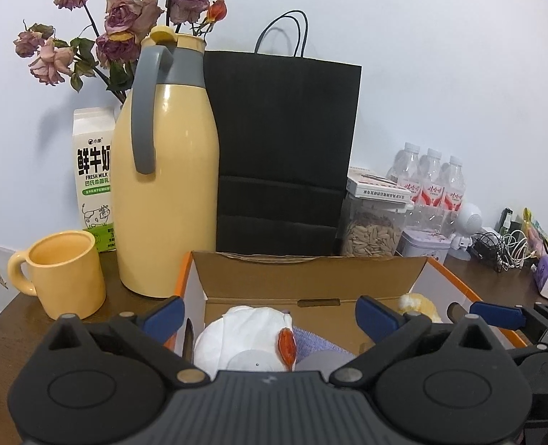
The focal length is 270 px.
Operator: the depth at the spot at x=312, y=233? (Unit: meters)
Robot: ~0.434 m
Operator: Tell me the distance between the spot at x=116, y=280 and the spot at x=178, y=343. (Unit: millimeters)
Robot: ~208 mm
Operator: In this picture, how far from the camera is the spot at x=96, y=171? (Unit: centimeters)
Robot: ~33.1 cm
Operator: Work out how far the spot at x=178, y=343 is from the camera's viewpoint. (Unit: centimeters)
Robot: ~17.3 cm
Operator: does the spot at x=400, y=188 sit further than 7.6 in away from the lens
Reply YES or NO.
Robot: YES
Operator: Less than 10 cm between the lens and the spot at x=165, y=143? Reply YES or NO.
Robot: NO
